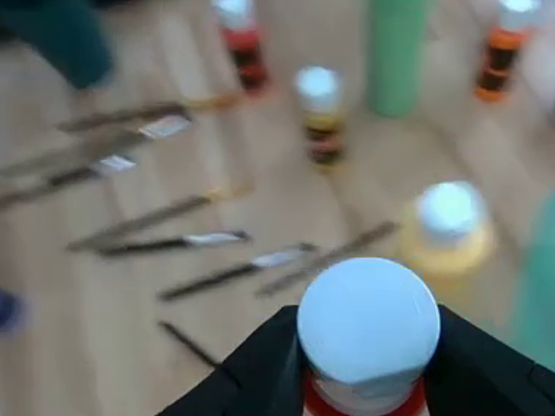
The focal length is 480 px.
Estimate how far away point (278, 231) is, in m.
0.415
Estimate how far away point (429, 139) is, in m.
0.443
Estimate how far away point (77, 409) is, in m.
0.366
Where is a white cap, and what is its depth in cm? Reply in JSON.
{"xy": [369, 316], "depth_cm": 9.0}
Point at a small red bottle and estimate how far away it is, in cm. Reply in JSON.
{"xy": [234, 9], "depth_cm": 39.3}
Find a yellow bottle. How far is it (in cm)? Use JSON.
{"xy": [449, 242], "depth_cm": 23.5}
